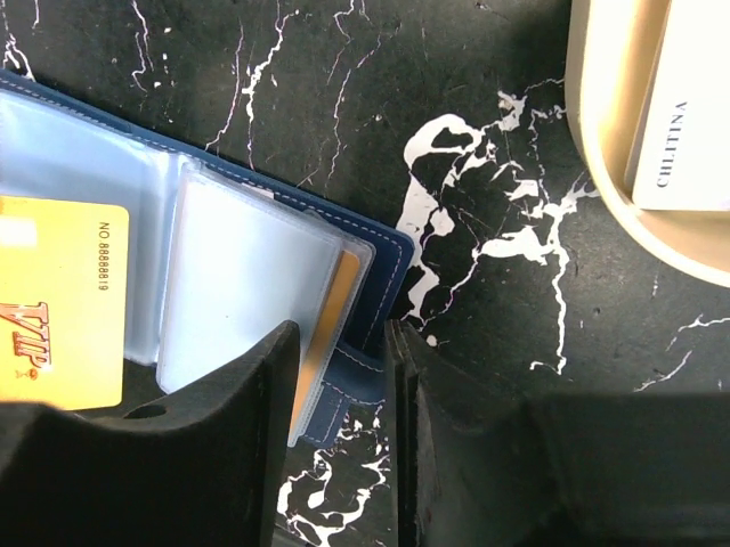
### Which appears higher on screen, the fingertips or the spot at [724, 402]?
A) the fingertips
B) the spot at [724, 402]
A) the fingertips

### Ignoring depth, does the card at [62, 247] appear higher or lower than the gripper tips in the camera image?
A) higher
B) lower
A) higher

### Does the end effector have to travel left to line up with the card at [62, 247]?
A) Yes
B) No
A) Yes

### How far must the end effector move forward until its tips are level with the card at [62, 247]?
0.8 cm

